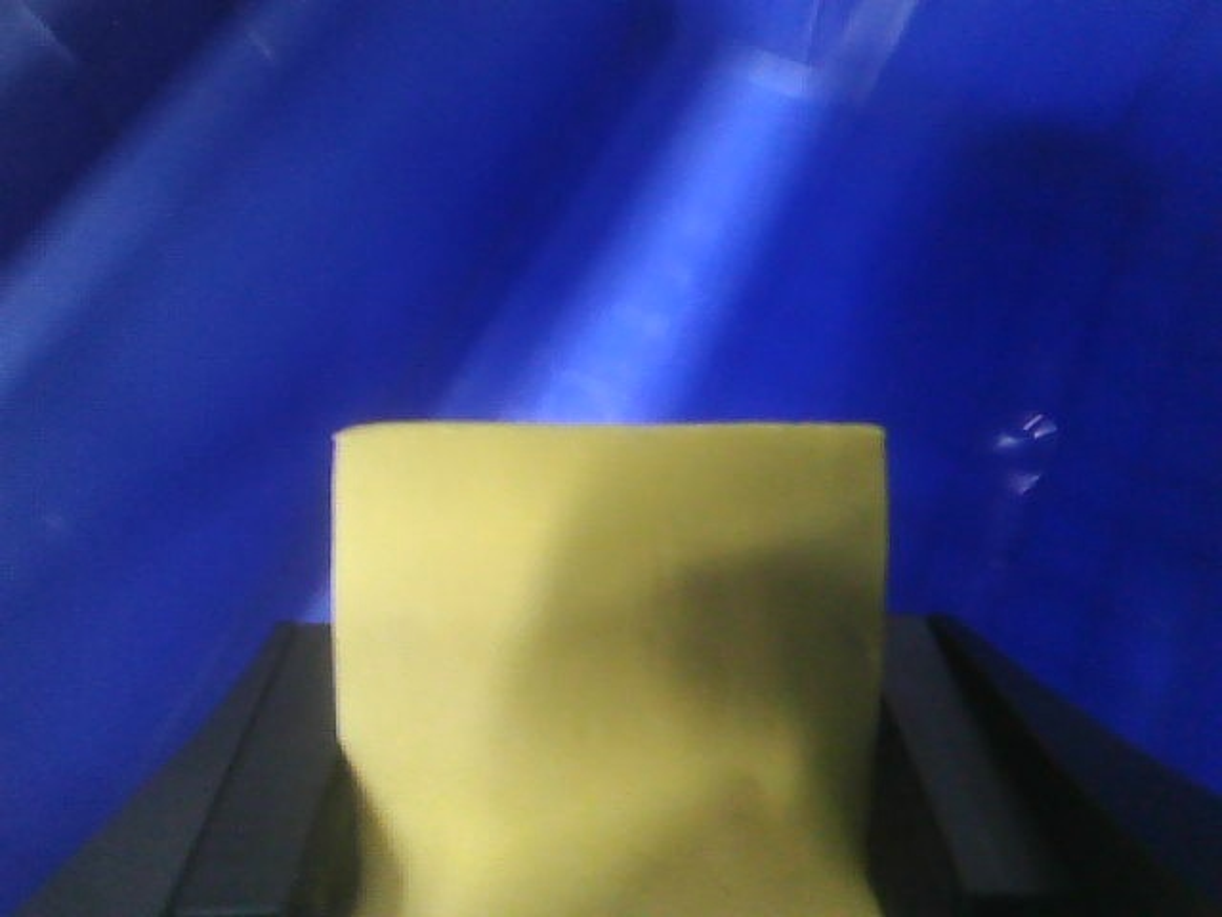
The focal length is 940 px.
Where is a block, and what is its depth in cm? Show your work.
Pixel: (611, 669)
Edge pixels: (335, 669), (881, 669)
Apparent size = 881 - 335 = 546 px
Actual size ~ 5.2 cm
Depth = focal length * actual size / apparent size = 940 * 5.2 / 546 = 9.0 cm
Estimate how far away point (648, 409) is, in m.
0.364
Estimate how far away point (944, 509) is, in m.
0.339
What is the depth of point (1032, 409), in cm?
35.8
